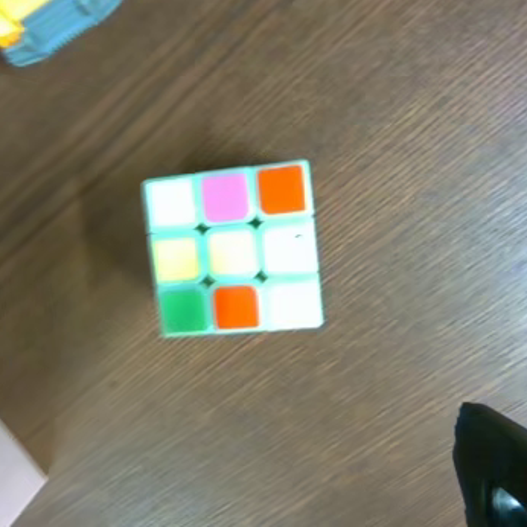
**Question:** Splitting the picture with one vertical line so the colour cube at (x=230, y=217) and the yellow toy vehicle at (x=31, y=14) land on different sides, which side gets the yellow toy vehicle at (x=31, y=14): left or right?
**Answer:** left

**Question:** Which half of the picture would contain the yellow toy vehicle at (x=31, y=14), left or right, after a flip that keeps the top and bottom edges where they are?
**Answer:** right

**Question:** If y coordinates were measured upward from the bottom edge of the photo, which of the colour cube at (x=230, y=217) or the yellow toy vehicle at (x=31, y=14) would have the smaller y?
**Answer:** the colour cube

